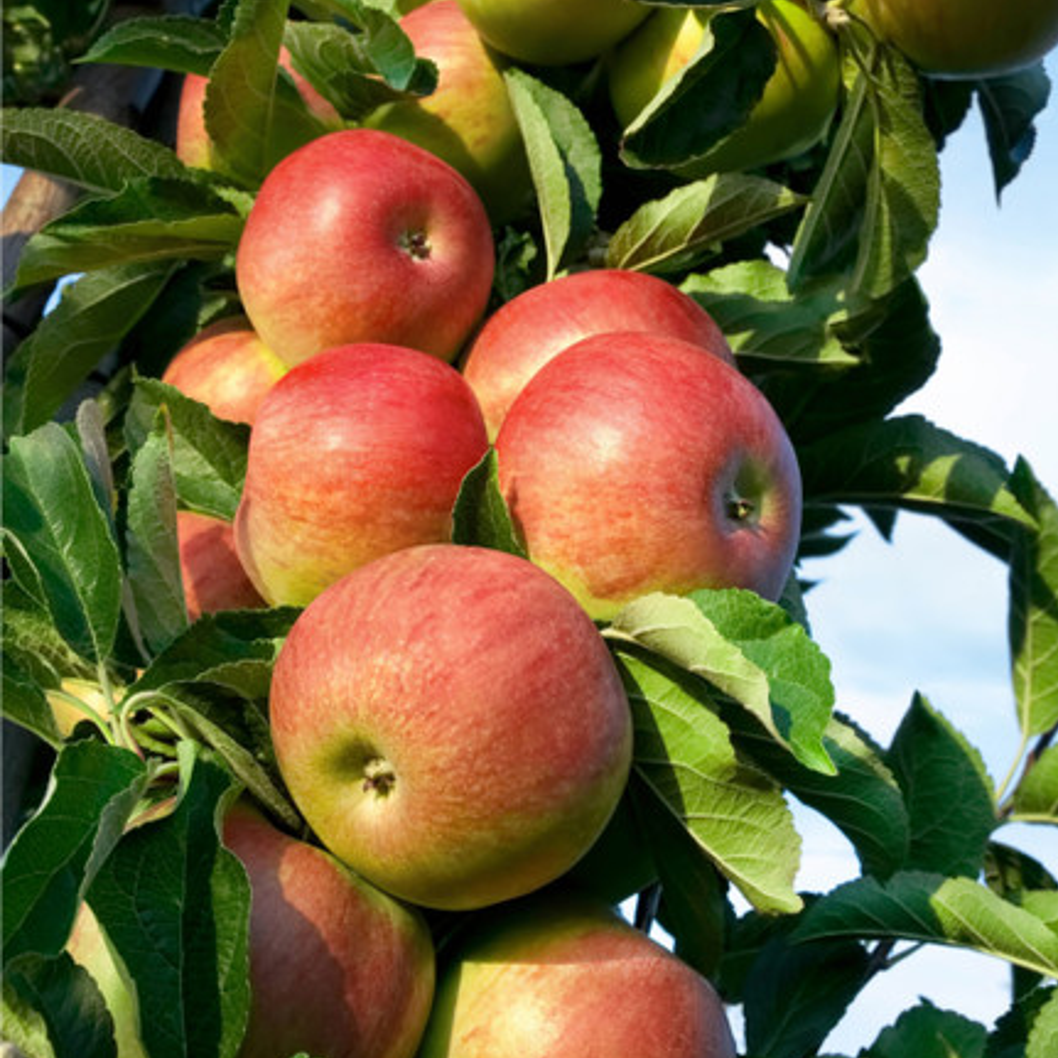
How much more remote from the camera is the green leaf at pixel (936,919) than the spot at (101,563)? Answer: 0.092 metres
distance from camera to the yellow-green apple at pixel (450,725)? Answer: 0.512 metres
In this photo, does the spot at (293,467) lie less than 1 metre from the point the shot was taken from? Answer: Yes
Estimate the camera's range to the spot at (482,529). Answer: 0.554 metres
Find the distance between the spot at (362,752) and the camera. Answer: 0.525 metres
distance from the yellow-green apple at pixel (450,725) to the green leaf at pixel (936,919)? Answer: 0.195 metres
